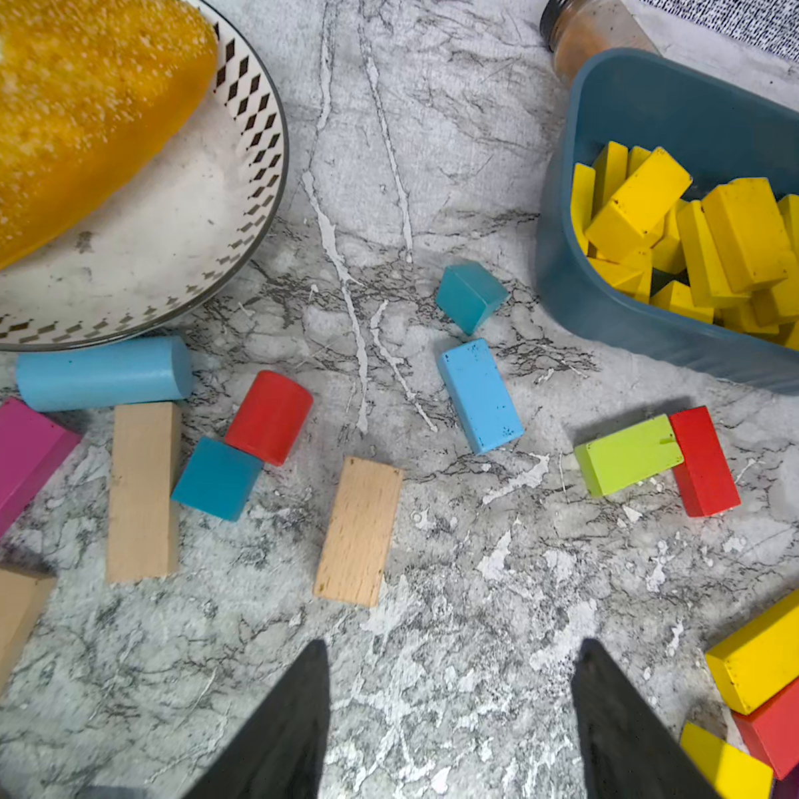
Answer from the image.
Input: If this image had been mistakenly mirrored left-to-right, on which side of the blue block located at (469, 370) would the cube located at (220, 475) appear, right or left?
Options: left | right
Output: right
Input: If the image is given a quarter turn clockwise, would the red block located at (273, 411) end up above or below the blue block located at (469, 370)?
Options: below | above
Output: above
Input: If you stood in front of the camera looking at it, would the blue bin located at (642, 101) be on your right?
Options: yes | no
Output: no
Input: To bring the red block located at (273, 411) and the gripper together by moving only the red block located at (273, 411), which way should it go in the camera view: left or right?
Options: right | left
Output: right
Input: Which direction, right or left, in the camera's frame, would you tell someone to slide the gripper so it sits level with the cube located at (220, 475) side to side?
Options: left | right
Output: left
